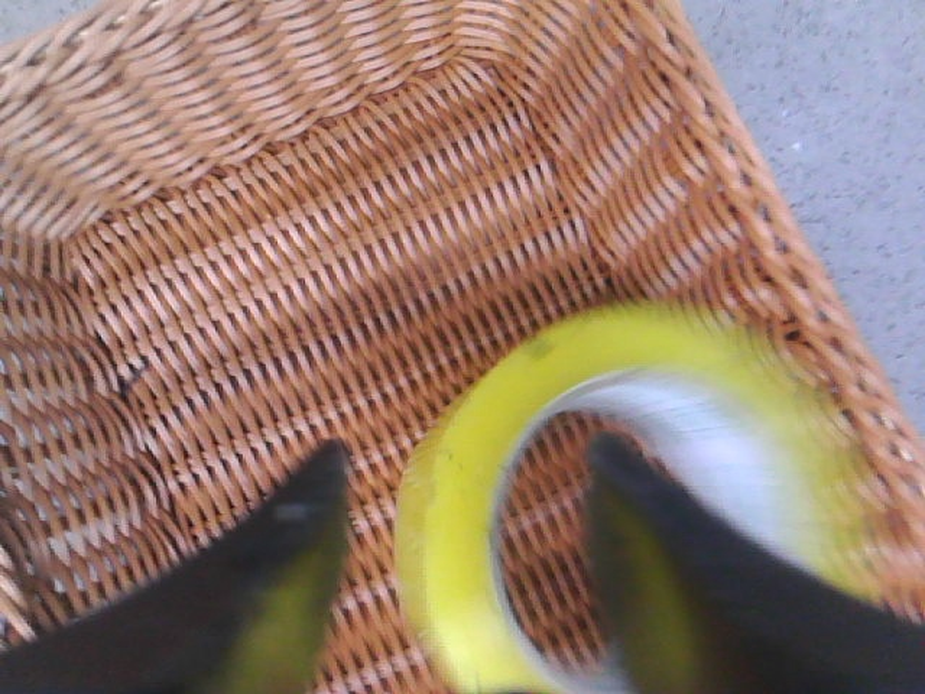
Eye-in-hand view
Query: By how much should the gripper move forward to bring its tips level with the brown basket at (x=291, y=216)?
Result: 14.5 centimeters
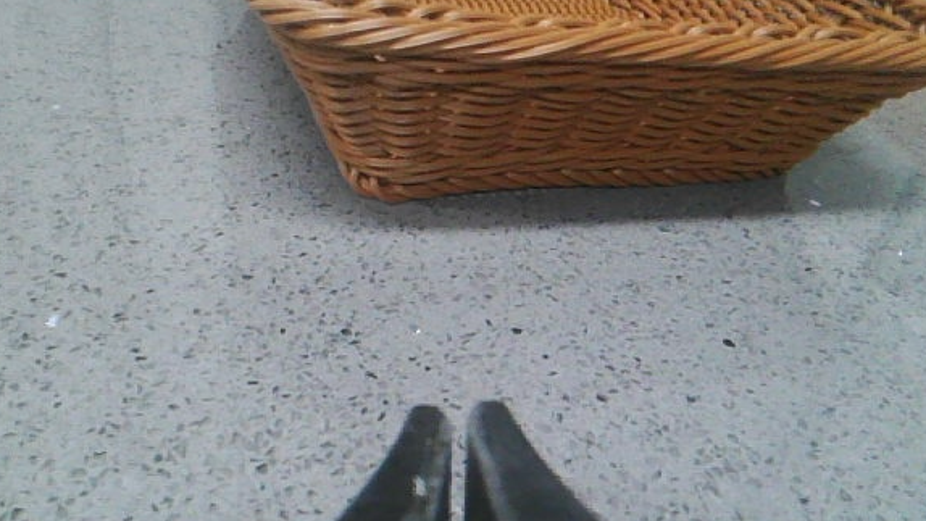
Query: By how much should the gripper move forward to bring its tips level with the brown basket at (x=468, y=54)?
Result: 10.5 centimeters
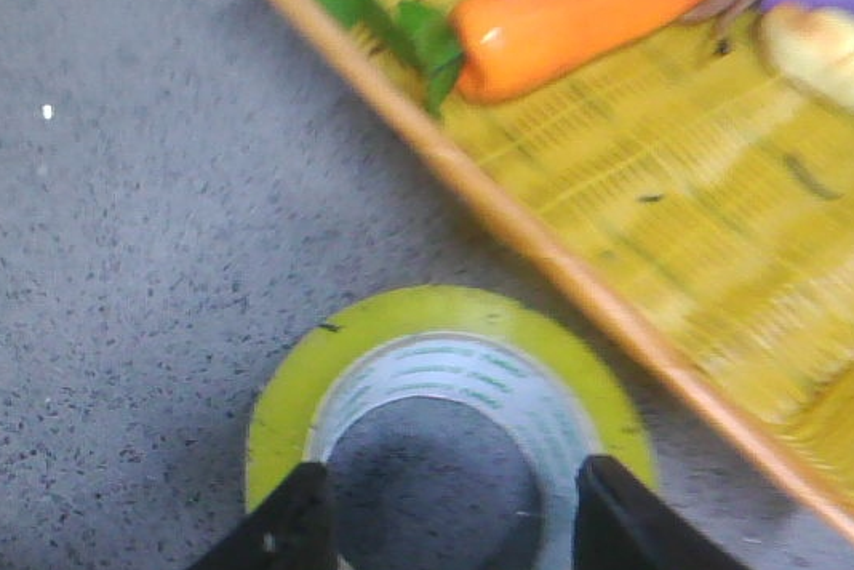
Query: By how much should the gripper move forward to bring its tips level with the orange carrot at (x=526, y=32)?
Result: 21.1 centimeters
